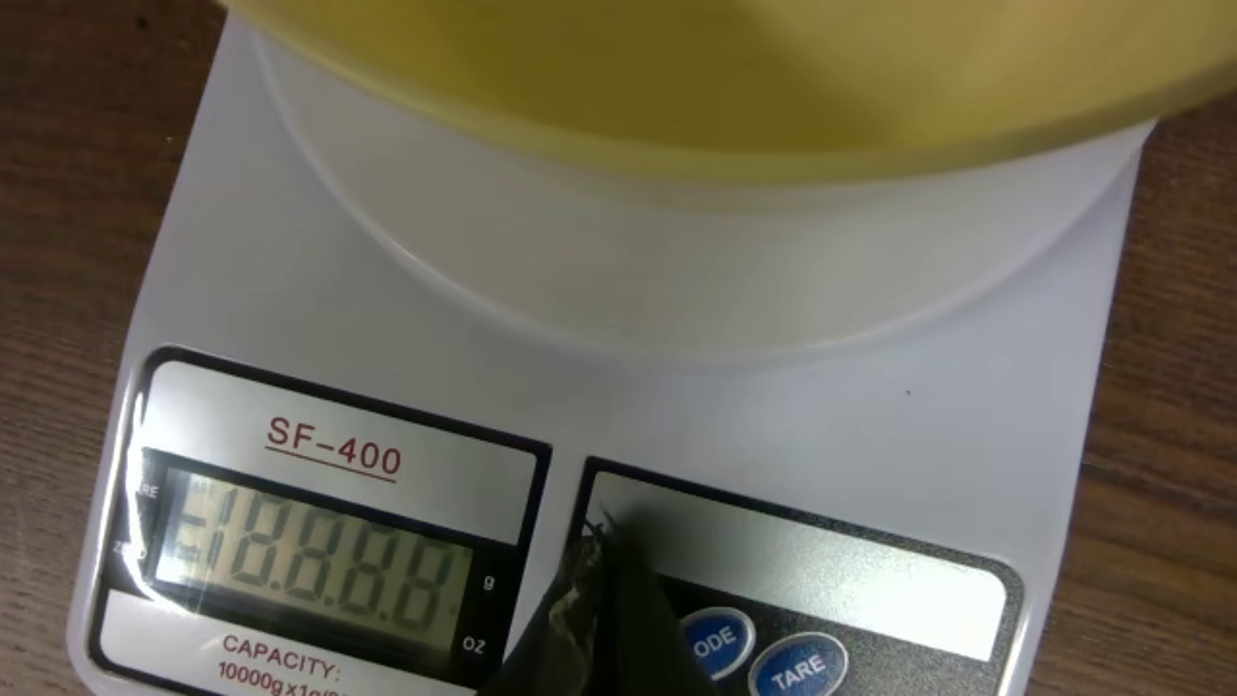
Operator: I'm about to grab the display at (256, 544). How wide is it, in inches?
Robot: About 0.7 inches, judging by the image.
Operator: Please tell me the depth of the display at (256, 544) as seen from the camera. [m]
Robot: Depth: 0.102 meters.
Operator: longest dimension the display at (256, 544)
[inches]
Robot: Estimated 2.0 inches.
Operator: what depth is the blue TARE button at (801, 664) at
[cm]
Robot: Its depth is about 9.6 centimeters.
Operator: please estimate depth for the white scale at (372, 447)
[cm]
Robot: Approximately 10.0 centimeters.
